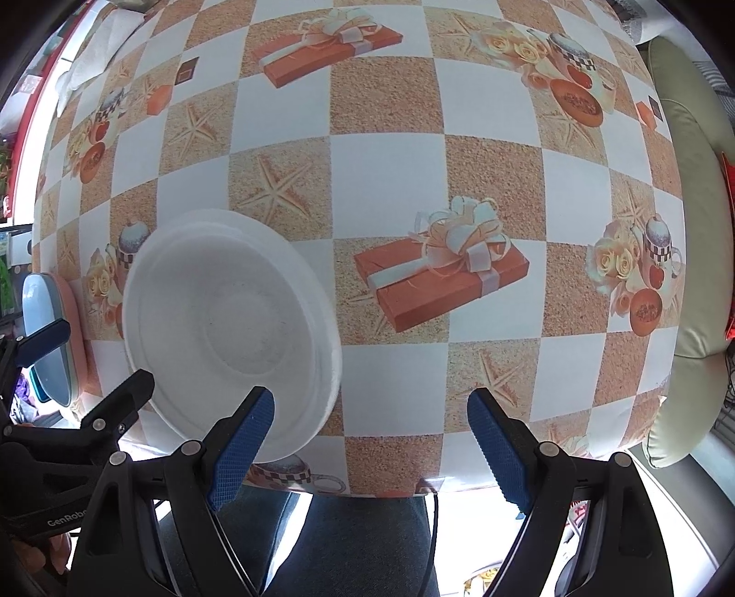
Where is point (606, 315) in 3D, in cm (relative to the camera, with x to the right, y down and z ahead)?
(20.0, 0.0, 17.7)

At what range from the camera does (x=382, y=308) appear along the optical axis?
184mm

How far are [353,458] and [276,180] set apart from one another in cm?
21.6

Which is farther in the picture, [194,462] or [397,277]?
[397,277]

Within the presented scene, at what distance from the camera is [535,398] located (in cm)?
19.5

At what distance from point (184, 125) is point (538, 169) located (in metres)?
0.272

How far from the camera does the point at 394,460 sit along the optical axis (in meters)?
0.211

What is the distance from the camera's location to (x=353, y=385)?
19.7 cm

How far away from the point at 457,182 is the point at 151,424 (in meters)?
0.357

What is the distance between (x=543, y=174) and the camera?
157 mm

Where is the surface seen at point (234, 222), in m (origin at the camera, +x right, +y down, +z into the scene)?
(-0.067, -0.046, 0.128)

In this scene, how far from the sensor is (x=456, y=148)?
158mm

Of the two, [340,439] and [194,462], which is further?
[340,439]

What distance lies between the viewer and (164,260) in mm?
146

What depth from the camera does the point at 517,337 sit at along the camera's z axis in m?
0.185

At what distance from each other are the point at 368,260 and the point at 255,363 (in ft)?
0.361

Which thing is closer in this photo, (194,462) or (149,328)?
(194,462)
